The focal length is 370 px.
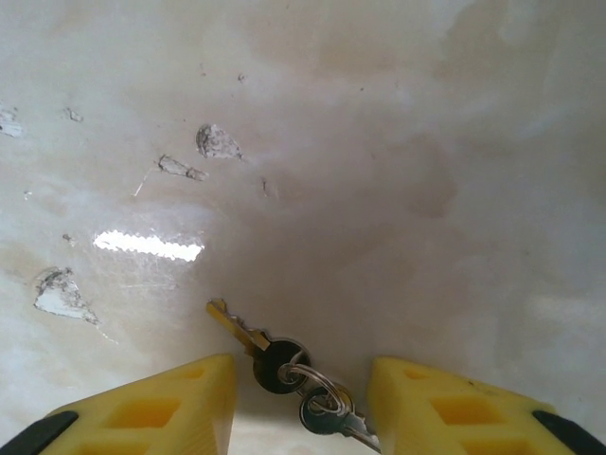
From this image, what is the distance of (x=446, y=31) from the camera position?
6.7 centimetres

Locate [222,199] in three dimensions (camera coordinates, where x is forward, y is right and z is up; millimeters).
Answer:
(81, -18, 7)

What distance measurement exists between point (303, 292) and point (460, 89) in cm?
5.3

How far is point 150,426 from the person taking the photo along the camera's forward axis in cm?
7.3

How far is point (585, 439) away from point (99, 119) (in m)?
0.105

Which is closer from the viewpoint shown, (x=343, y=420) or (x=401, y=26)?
(x=401, y=26)

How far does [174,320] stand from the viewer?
91 millimetres

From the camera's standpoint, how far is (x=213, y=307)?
0.289ft

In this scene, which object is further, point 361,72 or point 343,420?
point 343,420

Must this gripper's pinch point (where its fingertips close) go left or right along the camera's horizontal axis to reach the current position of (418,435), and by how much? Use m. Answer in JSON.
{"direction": "right", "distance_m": 0.018}

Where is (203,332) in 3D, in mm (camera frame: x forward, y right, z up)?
(91, -24, -25)

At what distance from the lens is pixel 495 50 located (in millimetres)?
68

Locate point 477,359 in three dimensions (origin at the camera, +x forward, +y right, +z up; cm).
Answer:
(8.6, 4.1, -3.0)

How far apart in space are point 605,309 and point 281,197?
0.074m

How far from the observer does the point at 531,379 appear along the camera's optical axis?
8.6 cm

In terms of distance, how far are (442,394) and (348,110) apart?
58mm

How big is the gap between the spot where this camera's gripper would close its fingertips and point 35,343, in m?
0.071

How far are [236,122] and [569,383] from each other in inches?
3.75

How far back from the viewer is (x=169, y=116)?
0.077 m

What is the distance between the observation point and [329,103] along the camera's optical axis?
7.3cm

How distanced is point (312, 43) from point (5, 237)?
84 mm

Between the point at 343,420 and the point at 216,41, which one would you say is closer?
the point at 216,41

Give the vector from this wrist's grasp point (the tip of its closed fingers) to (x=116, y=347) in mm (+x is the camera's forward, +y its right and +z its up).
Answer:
(1, -48, 6)

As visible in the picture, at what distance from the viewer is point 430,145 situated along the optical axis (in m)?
0.073
